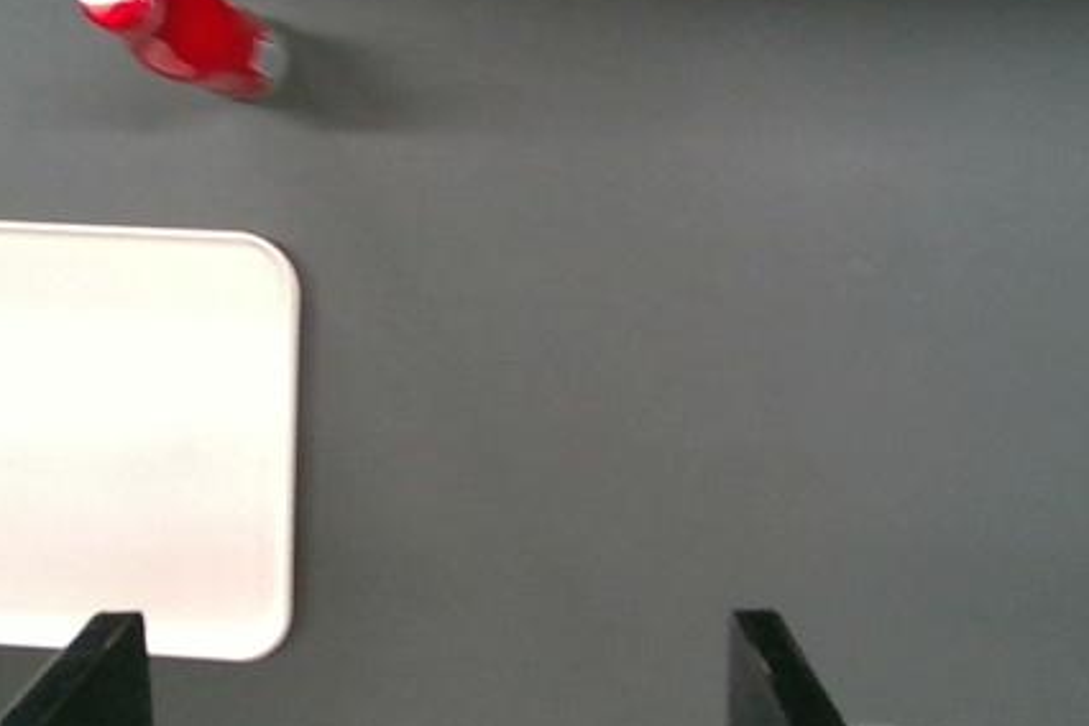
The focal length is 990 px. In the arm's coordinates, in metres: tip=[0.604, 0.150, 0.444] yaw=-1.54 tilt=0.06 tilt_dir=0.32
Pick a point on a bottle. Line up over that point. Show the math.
Bottle: at (185, 29)
Spot straight below the gripper: (490, 326)
Error right in the image ≈ -0.136 m
Error up in the image ≈ 0.155 m
Image right, in the arm's axes = (cos(yaw), sin(yaw)) = (cos(-1.54), sin(-1.54)) = (0.031, -1.000)
Image up, in the arm's axes = (-sin(yaw), cos(yaw)) = (1.000, 0.031)
Move = error right × image right + error up × image up = -0.136 × (0.031, -1.000) + 0.155 × (1.000, 0.031) = (0.151, 0.141) m
Goal = tip + move = (0.604, 0.150) + (0.151, 0.141) = (0.755, 0.291) m
Length of the move = √(0.151² + 0.141²) = 0.207 m
Lined up to begin with (within 0.02 m)? 0.207 ≥ 0.02, so no
